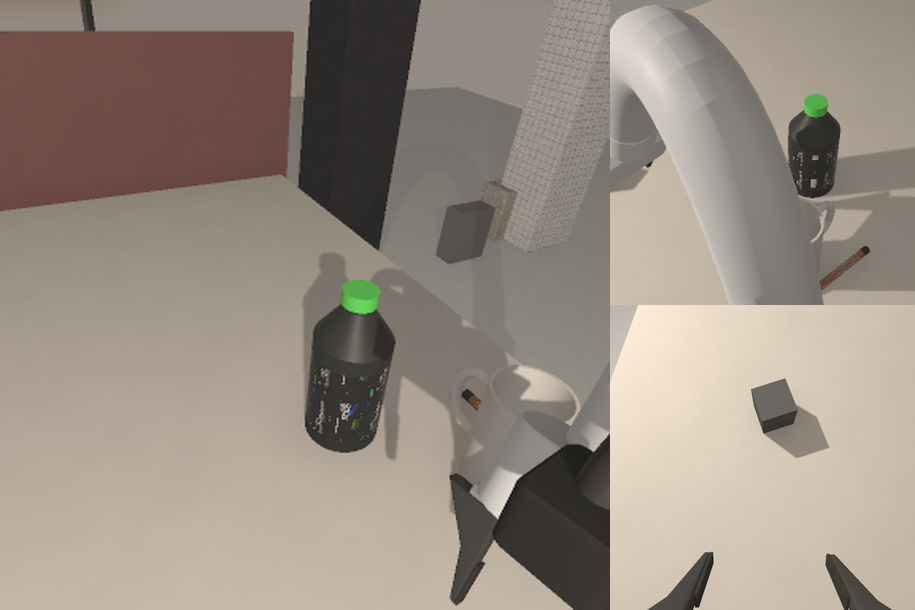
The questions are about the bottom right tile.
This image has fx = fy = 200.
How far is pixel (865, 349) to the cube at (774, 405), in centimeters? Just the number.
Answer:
16
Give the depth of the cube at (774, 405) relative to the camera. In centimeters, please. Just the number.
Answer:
21
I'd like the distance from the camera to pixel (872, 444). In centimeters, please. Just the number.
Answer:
23
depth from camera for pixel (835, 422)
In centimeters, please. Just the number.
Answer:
24
